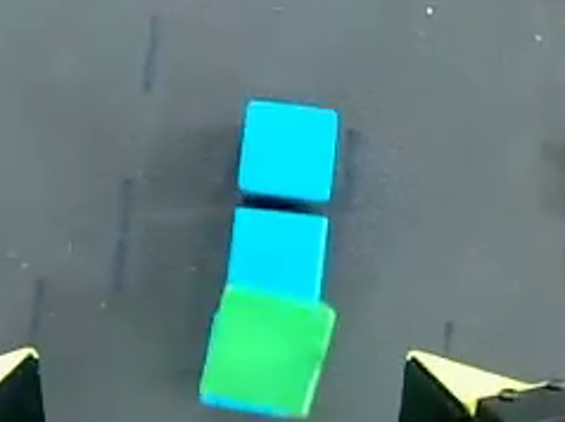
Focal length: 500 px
<question>Which way does the green cube at (269, 342) have to go in the picture to reach the blue cube at (288, 143)? Up or down?</question>
<answer>Up.</answer>
<question>From what you can see, is the blue cube at (288, 143) too wide to fit between fingers opened to 6 centimetres?</question>
<answer>No.</answer>
